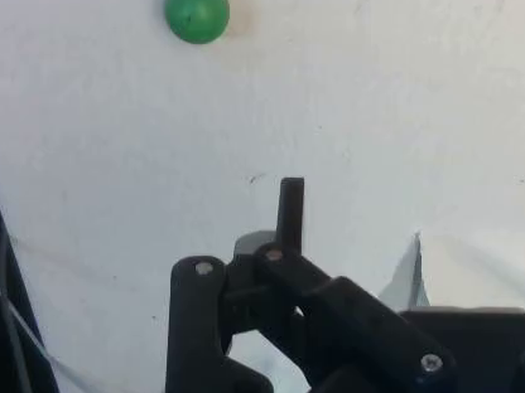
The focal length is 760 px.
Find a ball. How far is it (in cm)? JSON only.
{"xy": [197, 11], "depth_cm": 50.6}
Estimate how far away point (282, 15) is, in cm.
54.8
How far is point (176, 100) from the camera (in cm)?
59.9
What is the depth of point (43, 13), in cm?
54.9
